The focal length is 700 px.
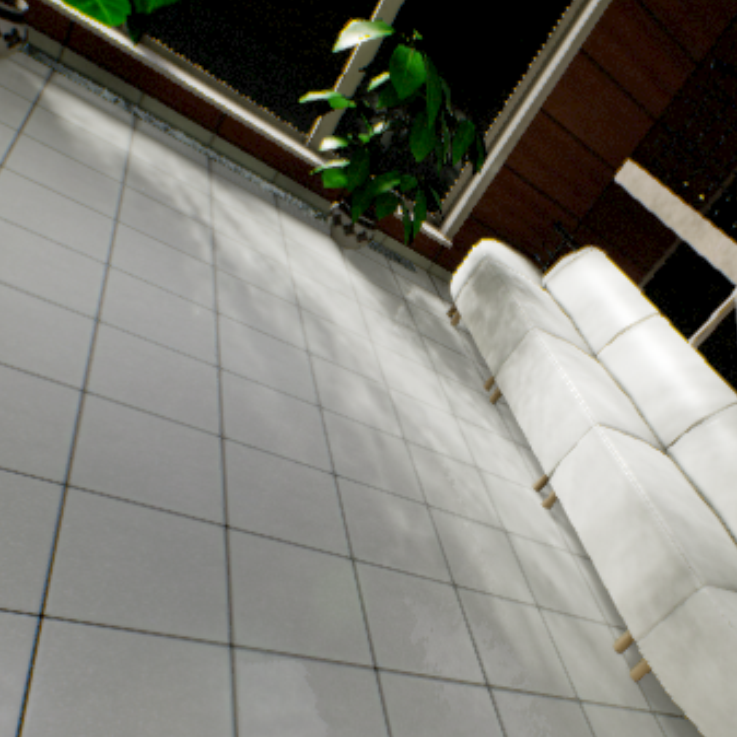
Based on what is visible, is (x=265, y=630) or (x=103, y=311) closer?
(x=265, y=630)

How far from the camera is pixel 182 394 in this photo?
9.74 ft

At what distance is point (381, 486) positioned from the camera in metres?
3.19

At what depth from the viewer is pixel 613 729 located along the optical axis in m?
2.59

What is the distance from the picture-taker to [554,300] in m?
5.61

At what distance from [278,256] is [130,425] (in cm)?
233

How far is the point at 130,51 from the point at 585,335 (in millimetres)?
3578

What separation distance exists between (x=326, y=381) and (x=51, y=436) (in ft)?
5.13

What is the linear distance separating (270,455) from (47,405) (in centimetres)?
81

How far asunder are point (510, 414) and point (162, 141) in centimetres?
297

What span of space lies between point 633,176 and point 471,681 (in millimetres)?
5041

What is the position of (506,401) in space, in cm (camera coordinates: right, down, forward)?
(102, 25, 503)

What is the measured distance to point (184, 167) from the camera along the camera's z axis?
5.12m

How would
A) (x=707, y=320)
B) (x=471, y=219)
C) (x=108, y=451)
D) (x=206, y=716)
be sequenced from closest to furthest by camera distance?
(x=206, y=716)
(x=108, y=451)
(x=471, y=219)
(x=707, y=320)

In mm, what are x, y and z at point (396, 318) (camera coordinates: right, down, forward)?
(232, -324, 5118)

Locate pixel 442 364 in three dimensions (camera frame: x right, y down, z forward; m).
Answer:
(0.54, -0.01, 4.90)

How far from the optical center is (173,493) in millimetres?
2464

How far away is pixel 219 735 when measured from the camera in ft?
5.83

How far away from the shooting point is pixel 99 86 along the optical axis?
211 inches

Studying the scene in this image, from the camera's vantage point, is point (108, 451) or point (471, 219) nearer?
point (108, 451)

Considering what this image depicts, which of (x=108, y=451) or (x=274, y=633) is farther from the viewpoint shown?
(x=108, y=451)

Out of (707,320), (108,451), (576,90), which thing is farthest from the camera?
(707,320)

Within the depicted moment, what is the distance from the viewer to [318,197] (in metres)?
6.07
